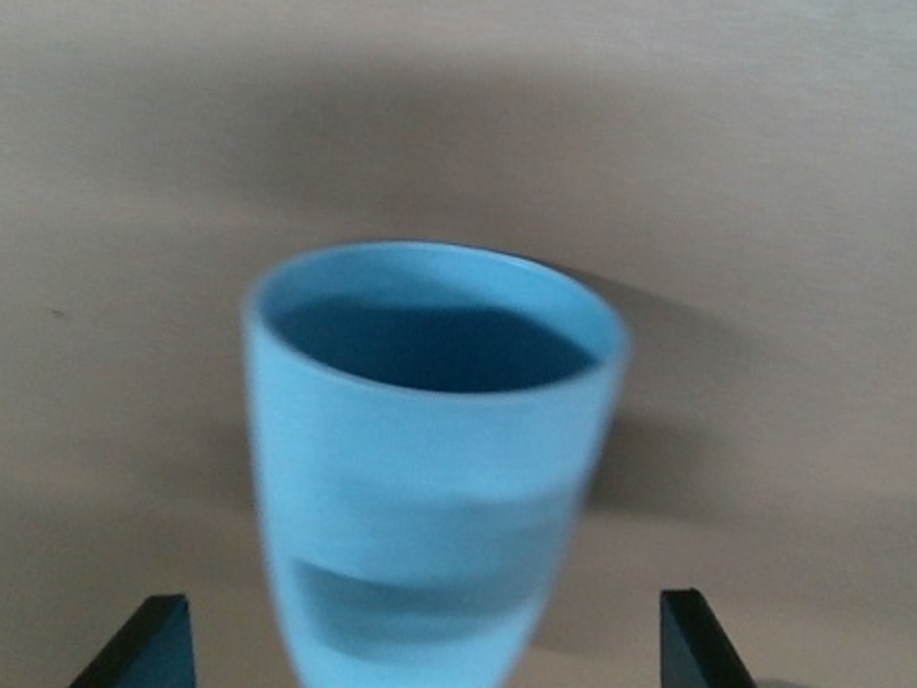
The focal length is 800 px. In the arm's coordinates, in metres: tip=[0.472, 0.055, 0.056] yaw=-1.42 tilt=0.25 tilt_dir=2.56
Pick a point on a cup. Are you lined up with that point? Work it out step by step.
Cup: pixel (460, 534)
Spot straight below the gripper: (431, 605)
Error right in the image: about 0.007 m
Error up in the image: about 0.018 m
Image right, in the arm's axes = (cos(yaw), sin(yaw)) = (cos(-1.42), sin(-1.42)) = (0.150, -0.989)
Image up, in the arm's axes = (-sin(yaw), cos(yaw)) = (0.989, 0.150)
Move = error right * image right + error up * image up = 0.007 * (0.150, -0.989) + 0.018 * (0.989, 0.150) = (0.019, -0.004) m
Target = tip + move = (0.472, 0.055) + (0.019, -0.004) = (0.491, 0.051) m
Length of the move = sqrt(0.019^2 + (-0.004)^2) = 0.019 m
Lined up (within 0.02 m)? 0.019 < 0.02, so yes
